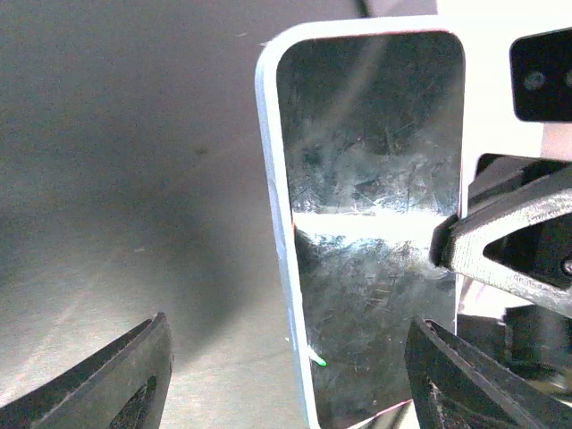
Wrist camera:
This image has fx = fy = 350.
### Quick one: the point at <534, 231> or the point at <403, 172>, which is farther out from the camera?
The point at <534, 231>

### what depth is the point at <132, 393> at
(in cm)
7.4 cm

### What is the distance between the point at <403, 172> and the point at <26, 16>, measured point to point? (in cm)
14.1 cm

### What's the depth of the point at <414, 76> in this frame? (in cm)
11.2 cm

